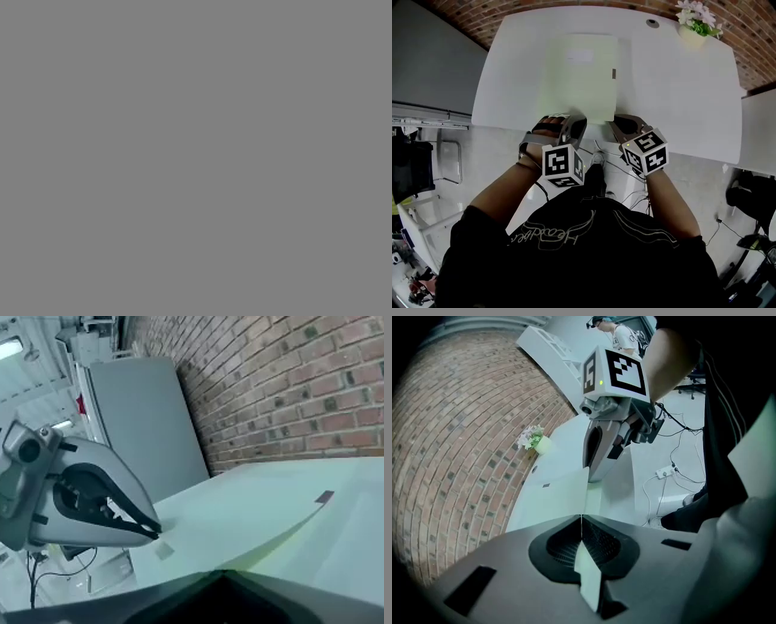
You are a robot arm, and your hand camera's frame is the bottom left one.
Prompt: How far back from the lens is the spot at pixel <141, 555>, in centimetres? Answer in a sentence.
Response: The spot at pixel <141, 555> sits 31.8 centimetres from the camera.

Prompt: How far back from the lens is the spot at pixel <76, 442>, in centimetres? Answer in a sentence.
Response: The spot at pixel <76, 442> sits 14.3 centimetres from the camera.

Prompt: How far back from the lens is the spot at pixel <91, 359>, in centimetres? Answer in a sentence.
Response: The spot at pixel <91, 359> sits 215.2 centimetres from the camera.

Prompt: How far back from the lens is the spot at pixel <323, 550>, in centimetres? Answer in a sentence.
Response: The spot at pixel <323, 550> sits 15.5 centimetres from the camera.

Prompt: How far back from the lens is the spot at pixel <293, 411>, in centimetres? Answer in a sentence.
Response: The spot at pixel <293, 411> sits 54.8 centimetres from the camera.

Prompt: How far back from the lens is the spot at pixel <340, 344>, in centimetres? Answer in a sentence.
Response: The spot at pixel <340, 344> sits 32.8 centimetres from the camera.

